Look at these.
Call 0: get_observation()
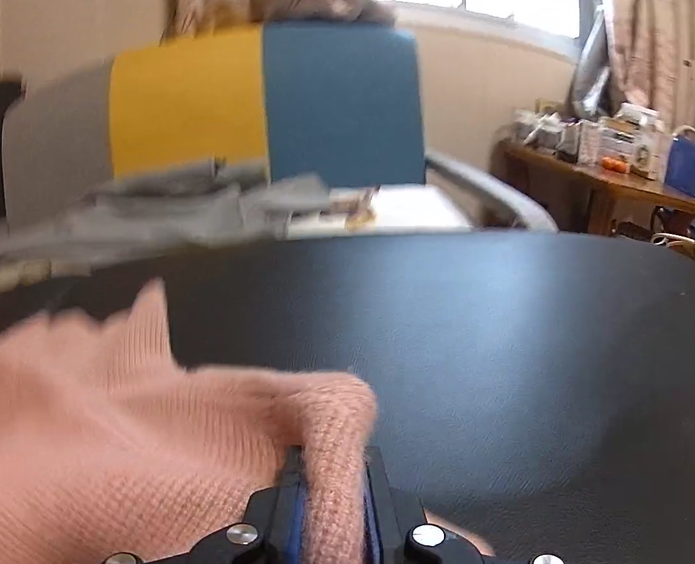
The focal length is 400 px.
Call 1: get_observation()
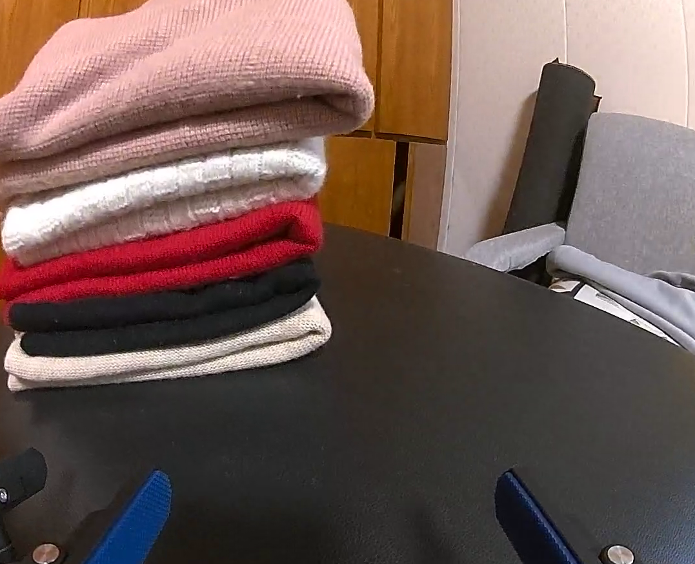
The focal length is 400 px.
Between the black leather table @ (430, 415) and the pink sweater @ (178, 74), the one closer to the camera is the pink sweater.
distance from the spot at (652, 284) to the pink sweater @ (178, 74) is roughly 0.81 metres
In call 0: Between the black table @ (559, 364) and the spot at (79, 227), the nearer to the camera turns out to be the black table @ (559, 364).
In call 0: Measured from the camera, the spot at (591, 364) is 0.25 metres away.
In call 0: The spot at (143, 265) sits 0.40 metres from the camera.
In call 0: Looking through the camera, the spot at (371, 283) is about 0.35 metres away.
